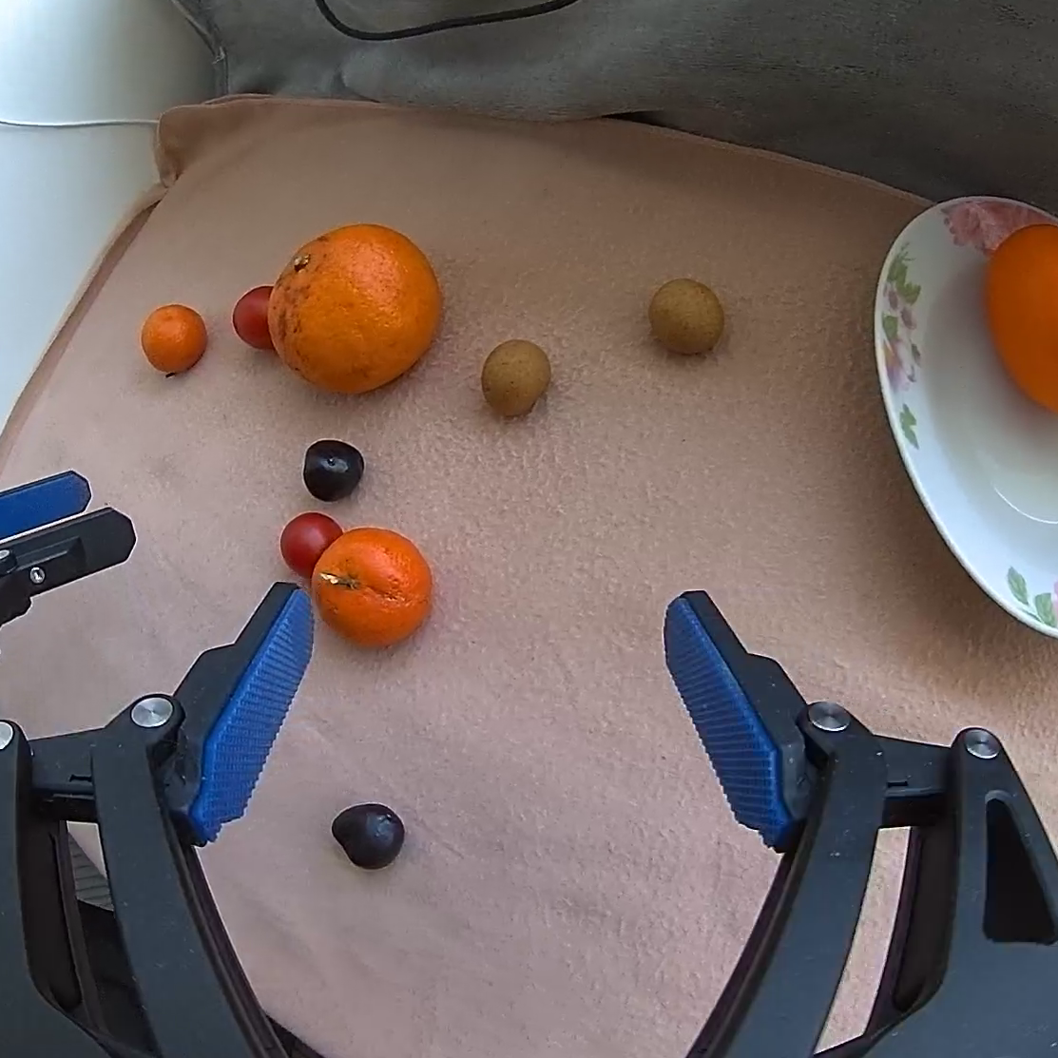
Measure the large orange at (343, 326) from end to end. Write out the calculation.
Actual size ≈ 6.7 cm
Endpoints: (307, 379), (405, 238)
Apparent size = √((405 - 307)² + (379 - 238)²) = 172 px
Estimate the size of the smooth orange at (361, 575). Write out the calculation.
Actual size ≈ 3.9 cm
Endpoints: (329, 546), (418, 626)
Apparent size = √((418 - 329)² + (626 - 546)²) = 120 px
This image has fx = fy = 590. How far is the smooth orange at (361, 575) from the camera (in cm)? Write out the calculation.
Depth = focal length × actual size / apparent size = 590 × 3.9 / 120 = 19.2 cm
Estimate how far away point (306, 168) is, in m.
0.317
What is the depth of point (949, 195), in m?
0.173
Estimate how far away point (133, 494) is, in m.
0.261
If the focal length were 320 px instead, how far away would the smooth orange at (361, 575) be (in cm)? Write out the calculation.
Depth = focal length × actual size / apparent size = 320 × 3.9 / 120 = 10.4 cm
